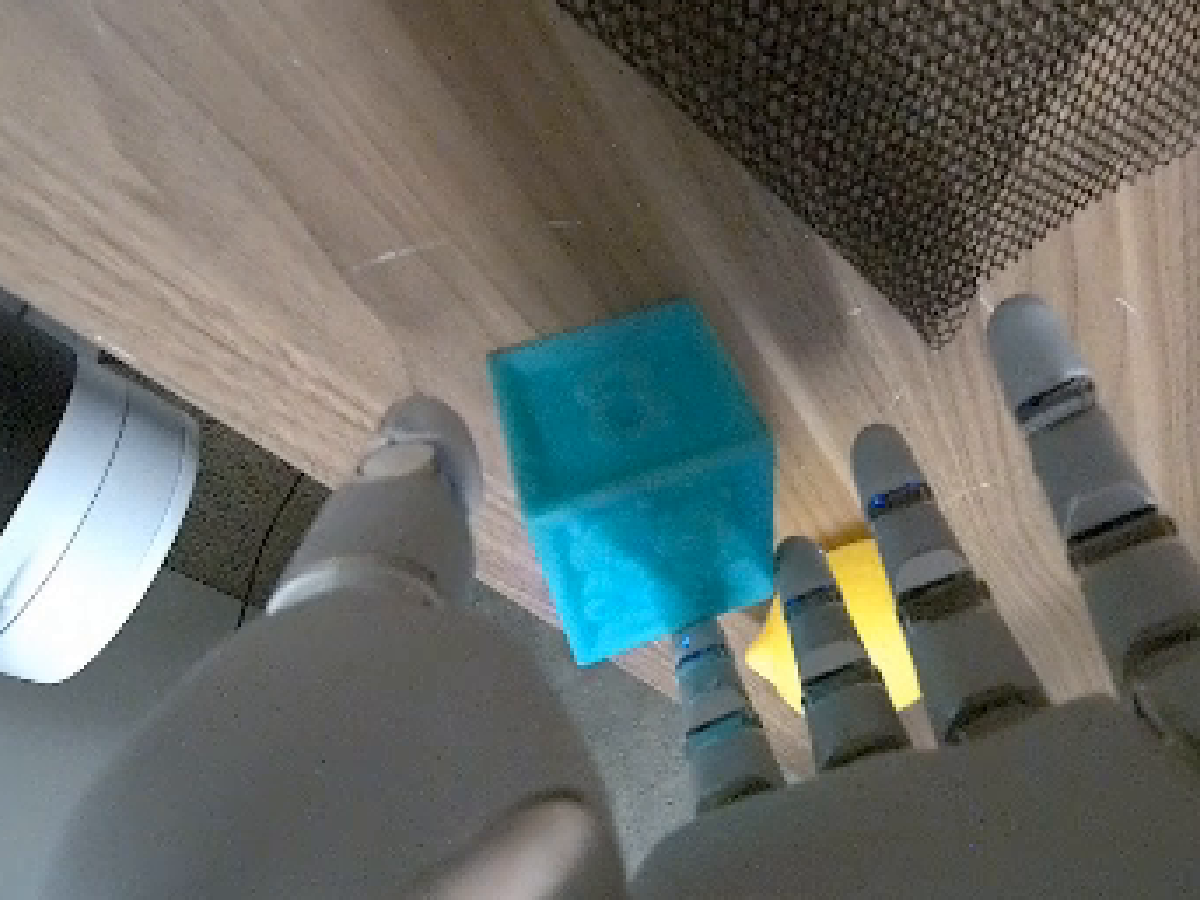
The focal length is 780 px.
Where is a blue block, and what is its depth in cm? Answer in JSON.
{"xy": [627, 414], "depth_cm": 17.7}
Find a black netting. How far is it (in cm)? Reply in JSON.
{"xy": [946, 64], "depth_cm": 17.9}
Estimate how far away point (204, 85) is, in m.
0.136
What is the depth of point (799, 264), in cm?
20.4
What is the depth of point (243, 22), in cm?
13.2
